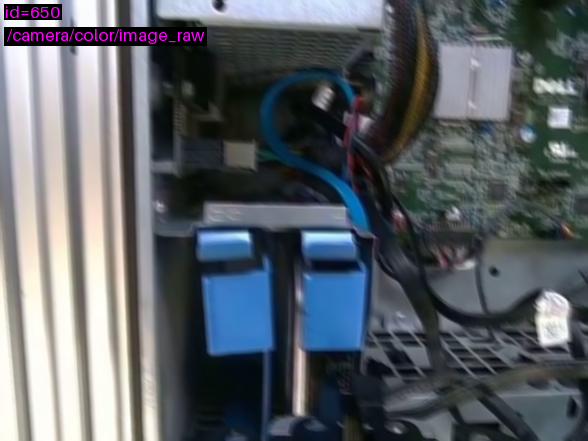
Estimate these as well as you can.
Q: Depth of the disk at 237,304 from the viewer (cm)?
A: 15.5
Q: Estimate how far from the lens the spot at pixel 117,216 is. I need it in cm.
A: 30.8
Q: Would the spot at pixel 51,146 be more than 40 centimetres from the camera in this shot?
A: nope
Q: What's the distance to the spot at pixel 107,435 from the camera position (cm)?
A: 32.5
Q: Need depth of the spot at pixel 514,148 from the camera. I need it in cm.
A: 29.3
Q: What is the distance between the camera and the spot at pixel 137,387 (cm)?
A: 14.6
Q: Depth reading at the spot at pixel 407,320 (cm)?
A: 31.5
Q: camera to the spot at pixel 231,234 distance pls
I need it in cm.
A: 15.2
